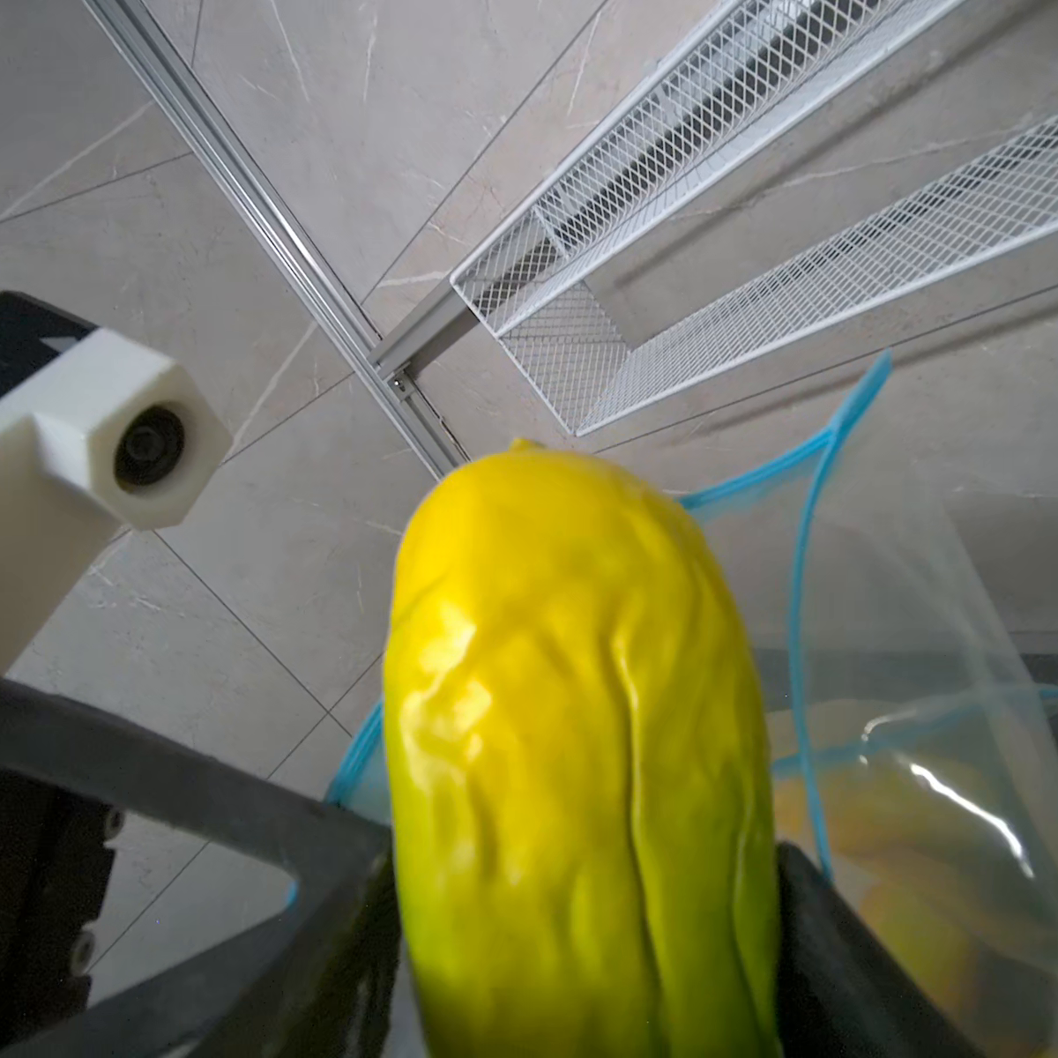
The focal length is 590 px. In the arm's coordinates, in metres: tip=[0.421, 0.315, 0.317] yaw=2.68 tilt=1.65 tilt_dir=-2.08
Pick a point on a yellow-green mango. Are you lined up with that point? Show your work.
Yellow-green mango: at (569, 686)
Going straight down, the gripper lands at: (592, 868)
Error right in the image: about 0.019 m (measured parallel to the ground, though from here the point appears left of the landing spot)
Error up in the image: about -0.011 m (measured parallel to the ground, though from here the point appears above the landing spot)
Image right, in the arm's axes = (cos(yaw), sin(yaw)) = (cos(2.68), sin(2.68)) = (-0.895, 0.445)
Image up, in the arm's axes = (-sin(yaw), cos(yaw)) = (-0.445, -0.895)
Move = error right * image right + error up * image up = 0.019 * (-0.895, 0.445) + (-0.011) * (-0.445, -0.895) = (-0.012, 0.018) m
Target = tip + move = (0.421, 0.315) + (-0.012, 0.018) = (0.409, 0.333) m
Length of the move = sqrt((-0.012)^2 + 0.018^2) = 0.022 m
Lined up (within 0.02 m)? 0.022 >= 0.02, so no
